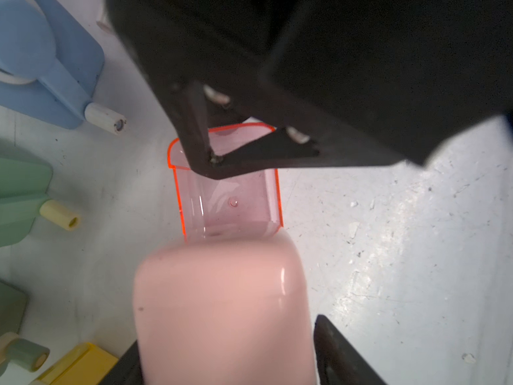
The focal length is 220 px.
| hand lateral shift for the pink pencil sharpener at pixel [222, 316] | 0.2 centimeters left. |
